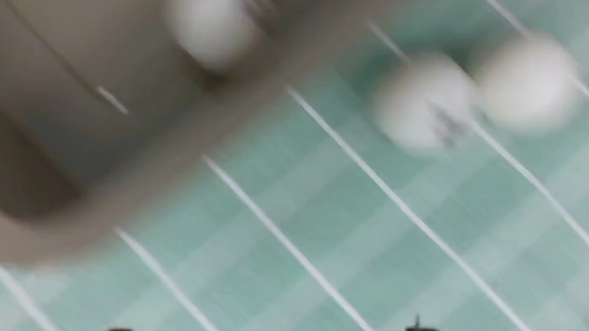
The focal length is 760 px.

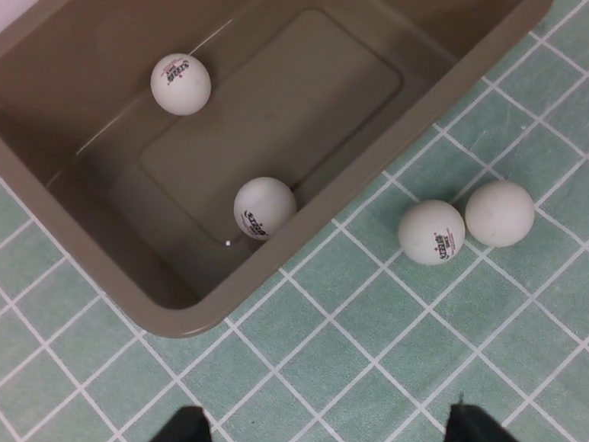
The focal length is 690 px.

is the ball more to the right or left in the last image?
Right
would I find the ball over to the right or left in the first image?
Right
